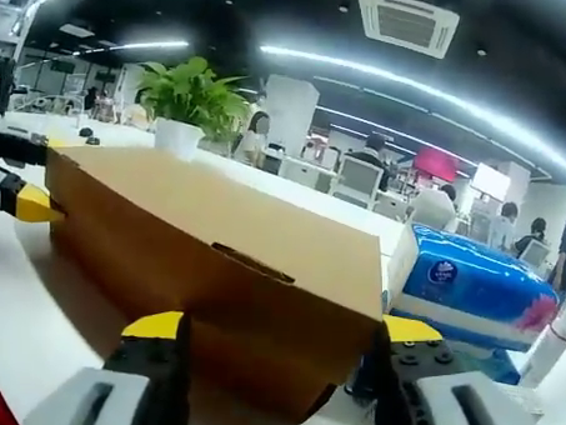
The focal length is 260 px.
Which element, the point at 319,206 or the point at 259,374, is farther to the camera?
the point at 319,206

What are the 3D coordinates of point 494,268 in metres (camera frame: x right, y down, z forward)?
(0.148, 0.041, 0.138)

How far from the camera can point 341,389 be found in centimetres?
16.3

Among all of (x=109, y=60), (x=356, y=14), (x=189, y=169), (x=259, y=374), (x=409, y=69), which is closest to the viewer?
(x=259, y=374)

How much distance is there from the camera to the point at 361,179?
8.524ft

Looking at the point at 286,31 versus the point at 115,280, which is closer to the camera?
the point at 115,280

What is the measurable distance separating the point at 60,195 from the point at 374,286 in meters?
0.24

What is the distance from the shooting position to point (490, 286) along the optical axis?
128 mm

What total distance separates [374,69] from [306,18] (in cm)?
130.5

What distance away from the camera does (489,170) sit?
105.68 inches

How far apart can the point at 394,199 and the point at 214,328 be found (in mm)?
3166

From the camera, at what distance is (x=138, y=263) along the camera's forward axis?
13.2 cm

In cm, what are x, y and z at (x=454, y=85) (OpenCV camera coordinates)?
(231.9, -165.8, 267.4)

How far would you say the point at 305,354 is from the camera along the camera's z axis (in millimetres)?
104

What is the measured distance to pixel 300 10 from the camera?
2412 millimetres

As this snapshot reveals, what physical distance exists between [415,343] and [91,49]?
21.350 ft

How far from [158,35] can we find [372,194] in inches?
183.10

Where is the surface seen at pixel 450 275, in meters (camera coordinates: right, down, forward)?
(0.103, 0.040, 0.136)

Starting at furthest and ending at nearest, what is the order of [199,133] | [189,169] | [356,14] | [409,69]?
[409,69], [356,14], [199,133], [189,169]

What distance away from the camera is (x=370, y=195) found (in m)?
2.60

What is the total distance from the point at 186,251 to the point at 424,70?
12.116 ft

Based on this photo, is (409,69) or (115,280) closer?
(115,280)

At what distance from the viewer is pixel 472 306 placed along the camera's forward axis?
0.13 meters
